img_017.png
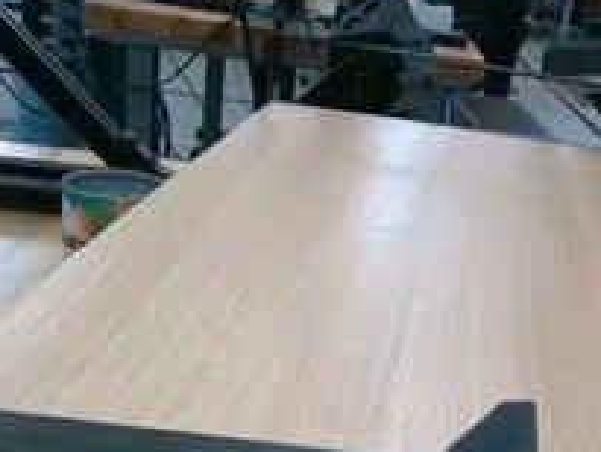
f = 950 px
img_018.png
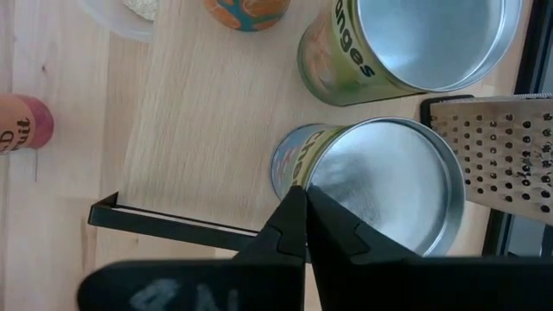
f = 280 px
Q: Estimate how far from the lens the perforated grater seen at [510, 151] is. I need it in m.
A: 0.265m
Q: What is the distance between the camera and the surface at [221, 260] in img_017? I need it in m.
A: 0.290m
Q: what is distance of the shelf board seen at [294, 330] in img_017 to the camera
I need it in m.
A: 0.246m
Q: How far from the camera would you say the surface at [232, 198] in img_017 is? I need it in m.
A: 0.349m
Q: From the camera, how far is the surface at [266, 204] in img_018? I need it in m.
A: 0.203m
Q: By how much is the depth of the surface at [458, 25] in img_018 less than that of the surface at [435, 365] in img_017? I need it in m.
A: 0.126m
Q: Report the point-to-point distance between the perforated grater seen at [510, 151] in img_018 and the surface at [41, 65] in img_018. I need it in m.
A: 0.491m
